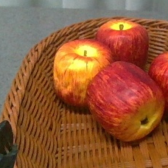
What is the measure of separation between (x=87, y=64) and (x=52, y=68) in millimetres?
67

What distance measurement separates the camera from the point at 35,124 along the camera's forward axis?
10.91 inches

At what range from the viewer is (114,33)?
347 millimetres

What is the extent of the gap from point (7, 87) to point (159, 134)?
0.21 meters

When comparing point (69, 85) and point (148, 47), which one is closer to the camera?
point (69, 85)

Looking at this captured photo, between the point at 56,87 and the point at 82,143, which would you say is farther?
the point at 56,87

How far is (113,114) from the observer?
0.26 metres

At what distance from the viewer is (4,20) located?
1.927 ft

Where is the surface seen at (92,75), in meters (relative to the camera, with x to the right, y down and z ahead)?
(0.009, -0.009, 0.294)

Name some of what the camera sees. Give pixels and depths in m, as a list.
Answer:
- apples (127, 76): 0.267 m

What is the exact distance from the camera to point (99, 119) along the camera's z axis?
27.6 centimetres

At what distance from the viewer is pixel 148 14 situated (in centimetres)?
62.8

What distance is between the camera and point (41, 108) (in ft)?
0.99

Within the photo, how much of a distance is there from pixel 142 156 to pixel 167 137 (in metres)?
0.04

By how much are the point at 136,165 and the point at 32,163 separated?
0.302 feet

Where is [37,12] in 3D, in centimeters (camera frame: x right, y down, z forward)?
(-9.8, -15.5, 63.2)

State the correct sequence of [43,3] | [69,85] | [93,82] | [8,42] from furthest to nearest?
[43,3]
[8,42]
[69,85]
[93,82]

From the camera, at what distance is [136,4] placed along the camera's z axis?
64.3 centimetres
